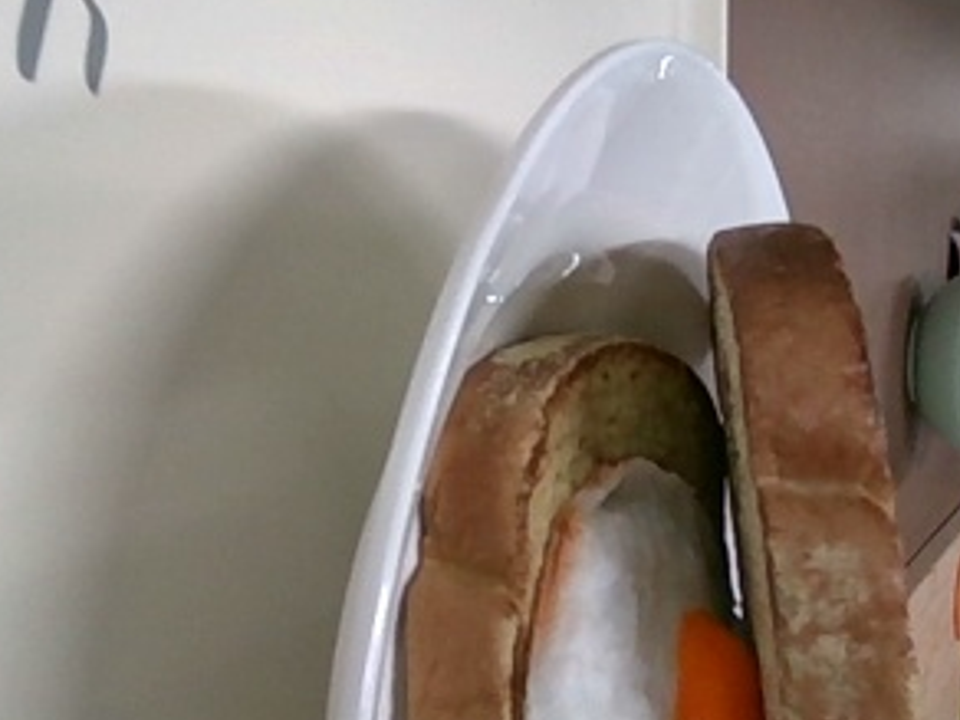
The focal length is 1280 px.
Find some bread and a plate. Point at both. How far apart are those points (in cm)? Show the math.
Bread: at (823, 557), depth ~ 17.6 cm
Plate: at (646, 159), depth ~ 22.7 cm
Difference in the image plane ~ 6.6 cm
Depth difference = 22.7 - 17.6 = 5.1 cm
Total distance = sqrt(difference in the image plane**2 + depth difference**2) = sqrt(6.6**2 + 5.1**2) = 8.3 cm
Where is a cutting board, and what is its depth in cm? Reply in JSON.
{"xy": [932, 573], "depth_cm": 74.5}
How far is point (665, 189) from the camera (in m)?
0.23
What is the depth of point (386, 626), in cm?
14.7
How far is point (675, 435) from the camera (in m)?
0.22
